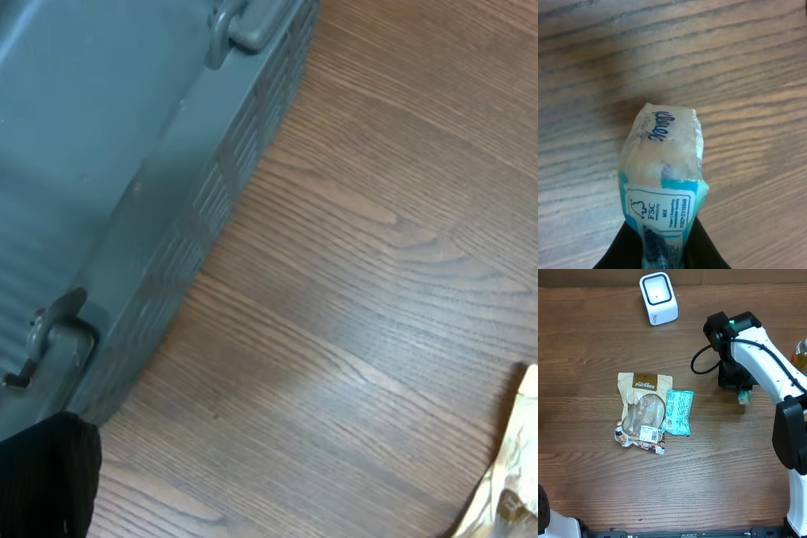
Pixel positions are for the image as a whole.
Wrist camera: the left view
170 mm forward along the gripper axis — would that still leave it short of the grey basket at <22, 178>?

yes

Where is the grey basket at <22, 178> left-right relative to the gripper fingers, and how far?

left by 247 mm

